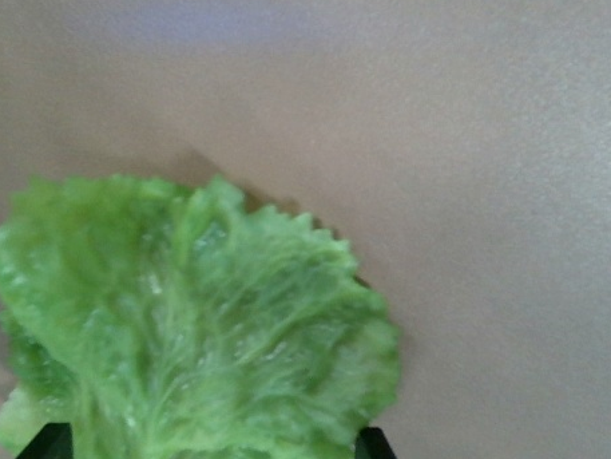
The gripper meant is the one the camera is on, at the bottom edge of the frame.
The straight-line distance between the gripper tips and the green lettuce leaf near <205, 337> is 0.05 m.
